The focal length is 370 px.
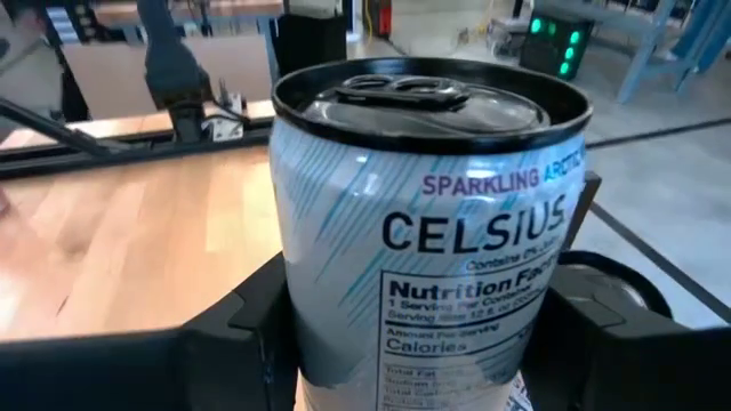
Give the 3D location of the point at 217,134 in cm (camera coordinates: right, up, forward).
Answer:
(-25.9, 12.5, 65.3)

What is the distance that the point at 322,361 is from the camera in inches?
3.00

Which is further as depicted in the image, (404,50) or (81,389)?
(404,50)

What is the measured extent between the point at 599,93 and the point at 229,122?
3145 millimetres

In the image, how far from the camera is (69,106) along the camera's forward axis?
1.797 metres

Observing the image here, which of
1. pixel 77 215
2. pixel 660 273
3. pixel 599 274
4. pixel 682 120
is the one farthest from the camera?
pixel 682 120

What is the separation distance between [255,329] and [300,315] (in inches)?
0.53

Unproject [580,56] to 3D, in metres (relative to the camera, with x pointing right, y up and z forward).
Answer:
(1.763, 1.225, 3.047)

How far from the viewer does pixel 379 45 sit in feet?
12.902

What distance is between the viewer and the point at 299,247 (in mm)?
68

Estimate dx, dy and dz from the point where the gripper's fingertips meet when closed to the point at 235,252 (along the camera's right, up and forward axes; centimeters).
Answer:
(-17.1, -3.9, 35.3)

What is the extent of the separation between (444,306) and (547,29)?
3.703m

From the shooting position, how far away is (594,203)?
1.793 meters

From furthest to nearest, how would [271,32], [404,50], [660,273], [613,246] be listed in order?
[404,50], [271,32], [613,246], [660,273]

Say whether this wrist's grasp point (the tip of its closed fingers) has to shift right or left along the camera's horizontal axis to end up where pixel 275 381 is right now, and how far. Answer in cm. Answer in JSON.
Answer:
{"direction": "left", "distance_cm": 2.7}

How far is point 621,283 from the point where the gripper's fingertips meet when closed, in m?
0.127

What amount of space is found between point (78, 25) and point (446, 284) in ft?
7.195

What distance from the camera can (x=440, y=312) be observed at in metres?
0.064

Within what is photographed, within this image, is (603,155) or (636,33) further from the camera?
(636,33)

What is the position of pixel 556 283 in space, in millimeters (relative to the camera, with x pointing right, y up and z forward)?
(40, -16, 79)

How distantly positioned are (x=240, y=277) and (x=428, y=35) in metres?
4.250

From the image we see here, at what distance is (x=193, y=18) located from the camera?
165.9 cm

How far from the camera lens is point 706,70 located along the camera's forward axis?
3.227 m

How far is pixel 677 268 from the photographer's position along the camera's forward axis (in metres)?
1.464

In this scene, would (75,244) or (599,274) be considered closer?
(599,274)

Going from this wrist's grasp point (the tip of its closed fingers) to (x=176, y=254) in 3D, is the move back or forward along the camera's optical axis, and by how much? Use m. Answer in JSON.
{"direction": "forward", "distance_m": 0.350}

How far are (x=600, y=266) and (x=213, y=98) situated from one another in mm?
635
